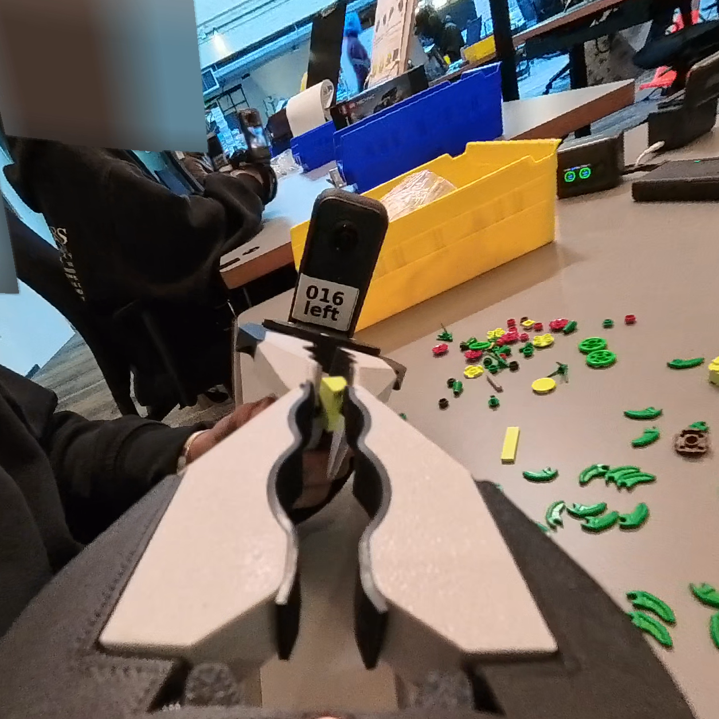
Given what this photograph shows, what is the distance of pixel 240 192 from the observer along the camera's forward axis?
1058 mm

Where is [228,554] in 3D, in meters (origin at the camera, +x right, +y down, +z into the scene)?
(-0.022, 0.033, 0.072)

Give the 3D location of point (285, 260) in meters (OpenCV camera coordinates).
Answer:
(-0.133, -0.161, 0.818)

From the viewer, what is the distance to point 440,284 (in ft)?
1.844

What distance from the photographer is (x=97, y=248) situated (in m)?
0.897

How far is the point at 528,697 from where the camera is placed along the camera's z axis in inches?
2.11

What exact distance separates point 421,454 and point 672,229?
515 millimetres

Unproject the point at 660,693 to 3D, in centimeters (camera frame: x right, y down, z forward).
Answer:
(3.8, 4.3, 5.5)

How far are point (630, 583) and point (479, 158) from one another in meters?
0.611

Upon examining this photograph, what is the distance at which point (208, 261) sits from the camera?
0.871 m

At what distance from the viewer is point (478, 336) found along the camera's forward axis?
1.490 feet

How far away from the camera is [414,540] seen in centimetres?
7.7

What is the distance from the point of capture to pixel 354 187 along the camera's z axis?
0.908m

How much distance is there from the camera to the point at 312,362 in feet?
0.579
